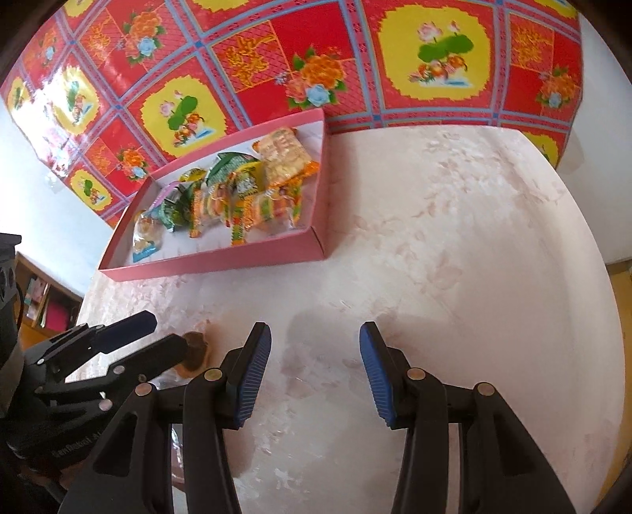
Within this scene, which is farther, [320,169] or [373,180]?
[373,180]

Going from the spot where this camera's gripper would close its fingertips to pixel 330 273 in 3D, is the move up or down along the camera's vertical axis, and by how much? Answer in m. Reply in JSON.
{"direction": "up", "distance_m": 0.031}

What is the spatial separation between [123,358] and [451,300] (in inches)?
7.39

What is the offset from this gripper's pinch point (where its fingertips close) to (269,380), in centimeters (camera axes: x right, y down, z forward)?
(-2.9, 3.2, 0.0)

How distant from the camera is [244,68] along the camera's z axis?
0.177 metres

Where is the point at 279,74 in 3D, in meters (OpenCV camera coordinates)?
(-0.037, -0.189, 0.185)

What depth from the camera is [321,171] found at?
0.539 feet

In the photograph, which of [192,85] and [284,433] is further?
[192,85]

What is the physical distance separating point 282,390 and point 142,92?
33.9 centimetres

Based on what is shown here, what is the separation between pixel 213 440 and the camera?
0.047m

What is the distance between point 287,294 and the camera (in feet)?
0.514

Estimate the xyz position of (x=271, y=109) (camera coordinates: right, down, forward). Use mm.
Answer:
(-50, -169, 223)

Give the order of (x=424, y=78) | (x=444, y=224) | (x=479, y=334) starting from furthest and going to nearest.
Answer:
1. (x=424, y=78)
2. (x=444, y=224)
3. (x=479, y=334)

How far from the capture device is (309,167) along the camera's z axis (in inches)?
7.44

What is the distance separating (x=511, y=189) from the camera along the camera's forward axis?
0.457ft

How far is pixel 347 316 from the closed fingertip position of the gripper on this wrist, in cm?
2.0

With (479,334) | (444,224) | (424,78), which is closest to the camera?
(479,334)

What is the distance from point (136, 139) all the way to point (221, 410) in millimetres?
358

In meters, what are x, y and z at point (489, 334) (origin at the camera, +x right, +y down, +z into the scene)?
(0.095, 0.038, 0.105)

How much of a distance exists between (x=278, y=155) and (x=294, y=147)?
1.7 centimetres

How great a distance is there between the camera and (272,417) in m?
0.117

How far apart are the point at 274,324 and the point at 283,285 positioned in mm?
28

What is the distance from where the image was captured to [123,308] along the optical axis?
0.204m

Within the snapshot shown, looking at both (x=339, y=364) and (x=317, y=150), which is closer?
(x=339, y=364)

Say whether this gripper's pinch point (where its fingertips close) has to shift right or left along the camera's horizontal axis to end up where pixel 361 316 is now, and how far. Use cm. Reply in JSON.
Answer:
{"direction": "right", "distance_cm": 2.5}

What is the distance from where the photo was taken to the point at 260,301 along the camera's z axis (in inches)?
6.28

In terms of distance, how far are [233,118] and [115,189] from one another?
283mm
